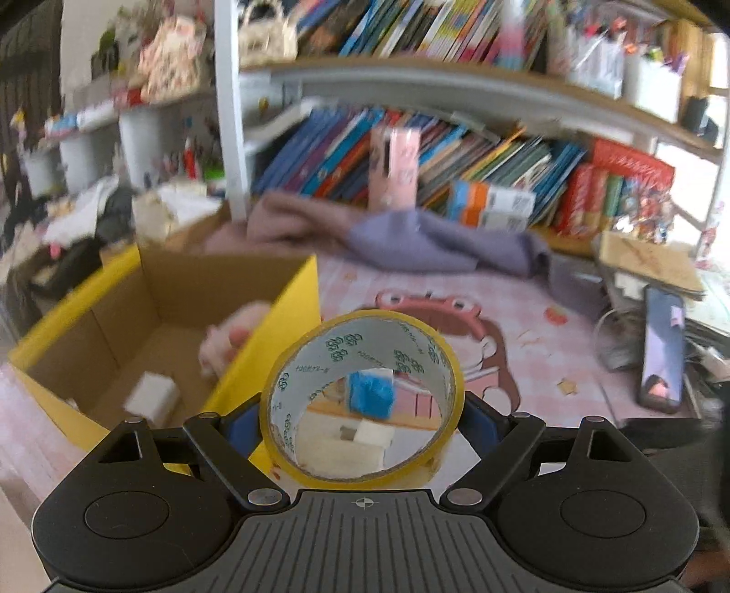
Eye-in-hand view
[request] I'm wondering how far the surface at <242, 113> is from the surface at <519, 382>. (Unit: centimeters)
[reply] 63.1 centimeters
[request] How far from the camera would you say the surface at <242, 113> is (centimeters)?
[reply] 52.9 centimeters
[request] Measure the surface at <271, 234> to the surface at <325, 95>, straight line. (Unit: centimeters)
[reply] 42.4 centimeters
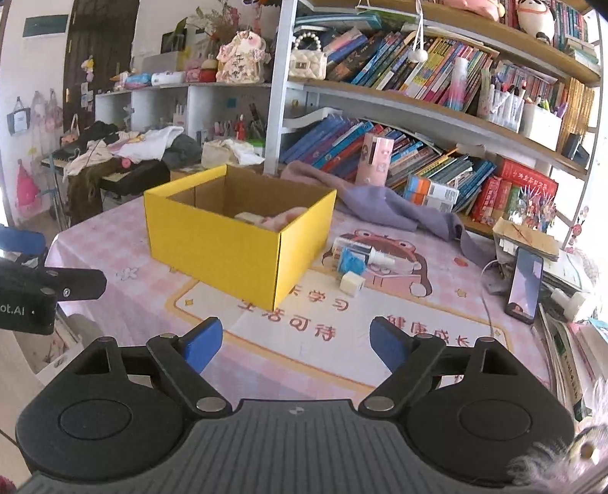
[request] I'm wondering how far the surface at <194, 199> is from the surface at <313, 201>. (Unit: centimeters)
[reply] 21.4 centimeters
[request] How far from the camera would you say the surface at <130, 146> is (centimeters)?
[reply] 79.3 centimeters
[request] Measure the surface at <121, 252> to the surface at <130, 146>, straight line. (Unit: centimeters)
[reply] 57.4 centimeters
